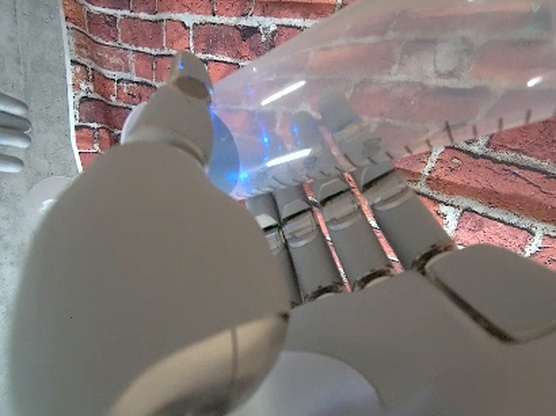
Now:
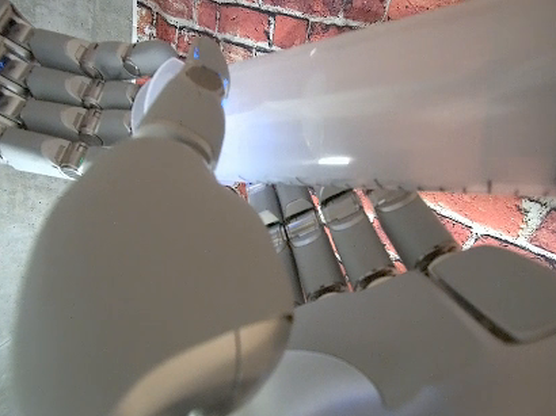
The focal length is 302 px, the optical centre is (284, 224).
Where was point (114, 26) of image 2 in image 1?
[49, 85]
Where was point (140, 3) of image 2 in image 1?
[73, 61]
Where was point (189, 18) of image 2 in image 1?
[126, 70]
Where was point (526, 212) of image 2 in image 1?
[444, 215]
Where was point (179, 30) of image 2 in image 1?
[117, 83]
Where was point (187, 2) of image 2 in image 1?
[123, 56]
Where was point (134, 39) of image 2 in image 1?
[71, 96]
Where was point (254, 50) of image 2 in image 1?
hidden
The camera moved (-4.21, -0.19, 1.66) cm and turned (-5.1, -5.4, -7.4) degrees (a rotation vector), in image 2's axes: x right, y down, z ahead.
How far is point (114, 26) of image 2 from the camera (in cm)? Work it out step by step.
Same point in image 1: (49, 85)
Lens distortion: small, but non-square pixels can throw off triangulation
Depth by eye ≈ 77.1 cm
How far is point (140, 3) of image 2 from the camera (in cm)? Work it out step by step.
Same point in image 1: (73, 61)
Lens distortion: small, but non-square pixels can throw off triangulation
Depth by eye ≈ 76.4 cm
